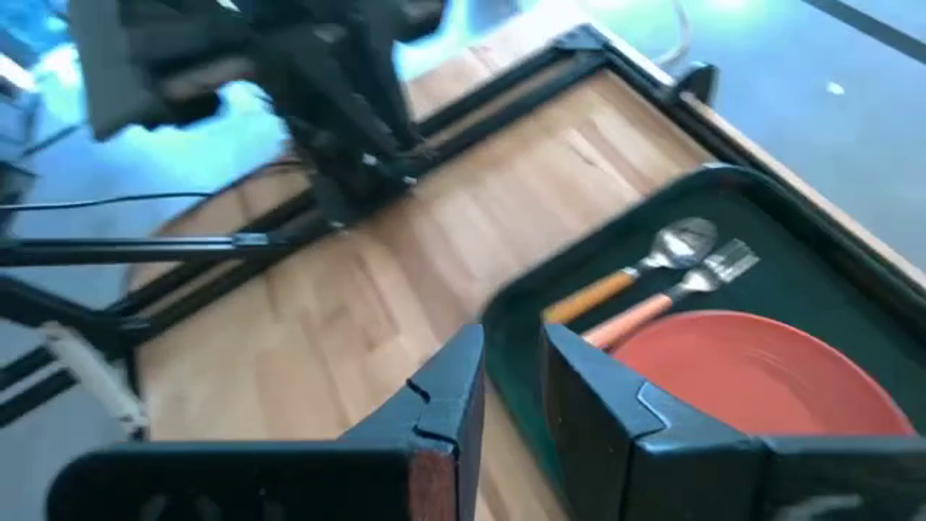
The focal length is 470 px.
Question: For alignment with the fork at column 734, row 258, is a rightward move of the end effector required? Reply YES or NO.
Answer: YES.

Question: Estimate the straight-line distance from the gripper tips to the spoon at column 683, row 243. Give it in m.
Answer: About 0.423 m.

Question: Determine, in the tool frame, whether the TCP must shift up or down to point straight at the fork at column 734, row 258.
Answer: Down.

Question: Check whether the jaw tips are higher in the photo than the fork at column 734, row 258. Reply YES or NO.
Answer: NO.

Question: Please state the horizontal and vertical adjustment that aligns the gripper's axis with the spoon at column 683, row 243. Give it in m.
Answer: Right: 0.205 m and down: 0.096 m.

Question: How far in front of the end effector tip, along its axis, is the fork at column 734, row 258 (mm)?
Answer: About 347 mm.

